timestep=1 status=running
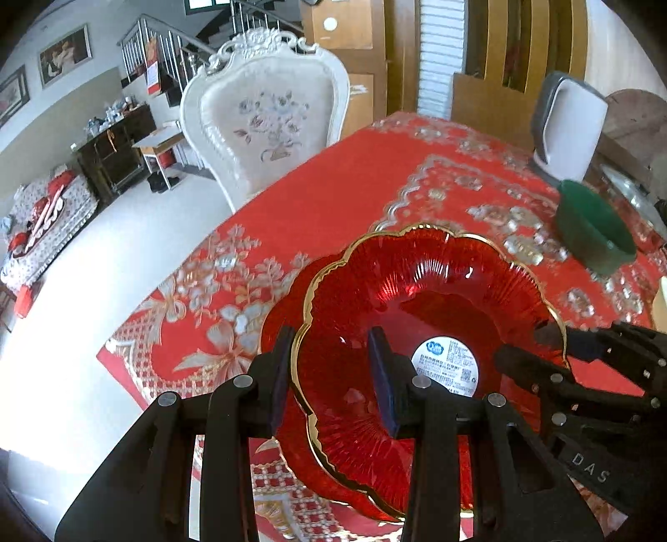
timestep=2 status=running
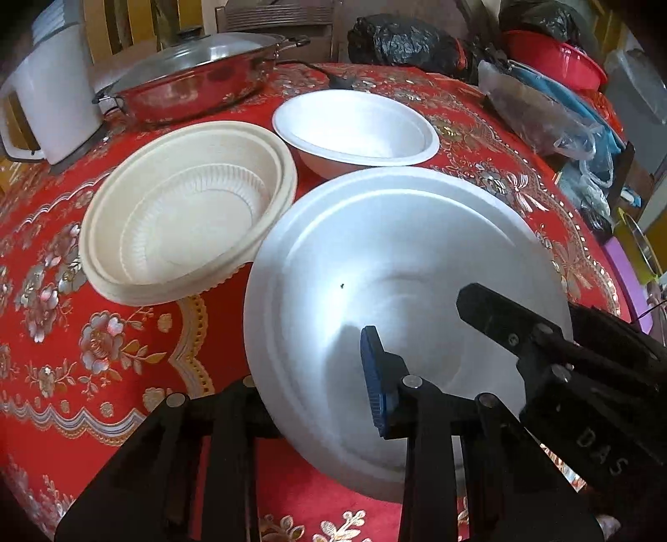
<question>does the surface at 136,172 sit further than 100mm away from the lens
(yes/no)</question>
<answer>Yes.</answer>
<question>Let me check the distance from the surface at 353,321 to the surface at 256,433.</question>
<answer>Approximately 83mm.</answer>
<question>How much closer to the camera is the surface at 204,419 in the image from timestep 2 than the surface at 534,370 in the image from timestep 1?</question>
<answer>29mm.</answer>
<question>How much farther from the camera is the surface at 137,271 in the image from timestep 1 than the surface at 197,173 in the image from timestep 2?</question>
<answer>1135mm.</answer>
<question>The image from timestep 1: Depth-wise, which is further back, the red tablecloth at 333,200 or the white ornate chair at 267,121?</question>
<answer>The white ornate chair.</answer>
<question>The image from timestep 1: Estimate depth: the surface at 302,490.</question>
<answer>Approximately 126mm.</answer>
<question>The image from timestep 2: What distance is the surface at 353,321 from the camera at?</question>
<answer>Approximately 136mm.</answer>
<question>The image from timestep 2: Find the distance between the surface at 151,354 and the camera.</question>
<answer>Approximately 120mm.</answer>
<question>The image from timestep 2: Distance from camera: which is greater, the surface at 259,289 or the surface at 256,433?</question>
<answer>The surface at 259,289.</answer>
